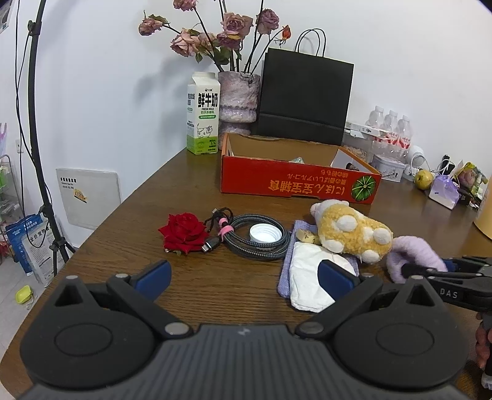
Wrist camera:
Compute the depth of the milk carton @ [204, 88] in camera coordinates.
542mm
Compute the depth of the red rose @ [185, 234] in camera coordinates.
258mm
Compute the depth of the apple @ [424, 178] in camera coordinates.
574mm
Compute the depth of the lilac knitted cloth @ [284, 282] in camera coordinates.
228mm
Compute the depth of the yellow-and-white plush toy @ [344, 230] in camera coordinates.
250mm
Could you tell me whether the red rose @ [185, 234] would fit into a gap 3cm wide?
No
